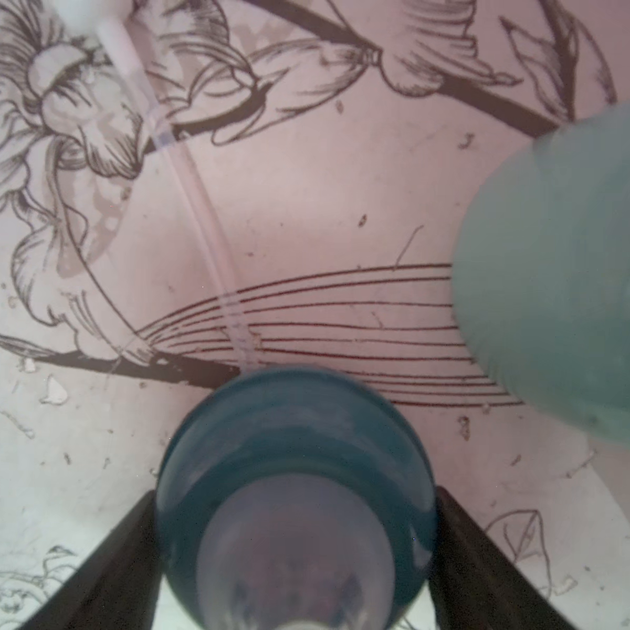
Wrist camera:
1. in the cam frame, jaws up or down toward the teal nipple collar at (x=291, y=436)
Up
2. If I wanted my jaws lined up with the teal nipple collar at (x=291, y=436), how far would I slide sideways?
0.001 m to the left
